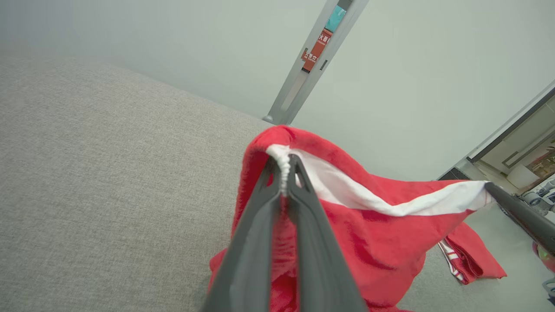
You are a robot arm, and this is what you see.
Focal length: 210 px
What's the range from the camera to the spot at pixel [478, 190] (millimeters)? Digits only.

229

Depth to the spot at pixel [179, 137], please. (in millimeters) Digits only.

296

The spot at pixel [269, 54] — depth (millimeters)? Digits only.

647

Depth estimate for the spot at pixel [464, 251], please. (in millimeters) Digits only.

383

